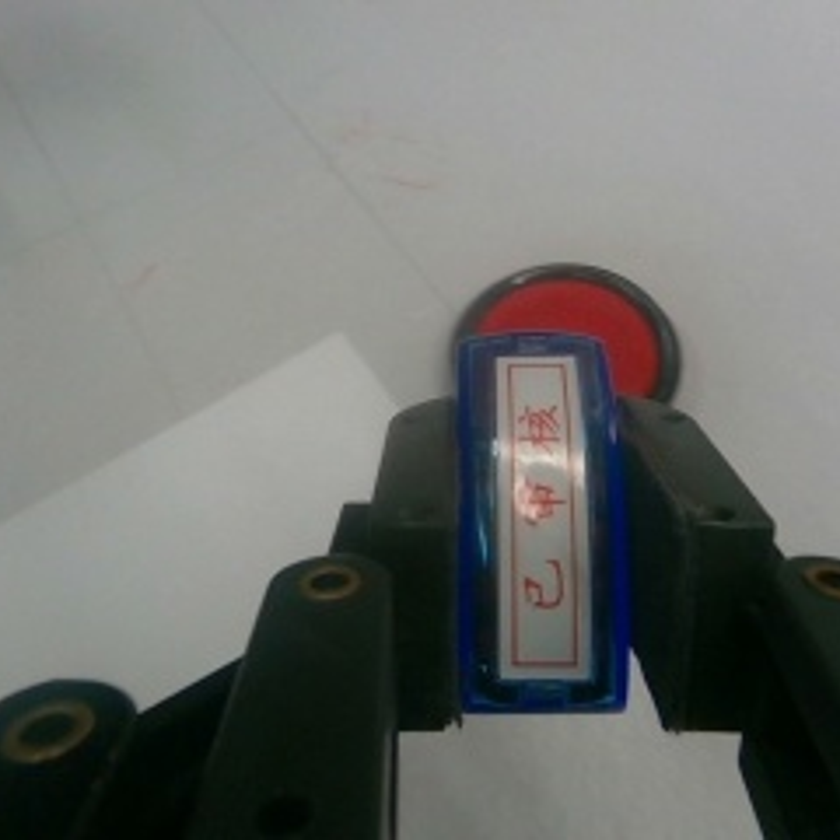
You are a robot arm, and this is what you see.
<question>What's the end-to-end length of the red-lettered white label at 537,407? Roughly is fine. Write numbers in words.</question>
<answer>Four centimetres</answer>
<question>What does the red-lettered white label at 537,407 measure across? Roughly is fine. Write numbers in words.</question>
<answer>One centimetre</answer>
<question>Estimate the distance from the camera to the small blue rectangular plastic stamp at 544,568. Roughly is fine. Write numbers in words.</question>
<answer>Nine centimetres</answer>
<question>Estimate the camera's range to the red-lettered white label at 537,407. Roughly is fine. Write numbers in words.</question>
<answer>Ten centimetres</answer>
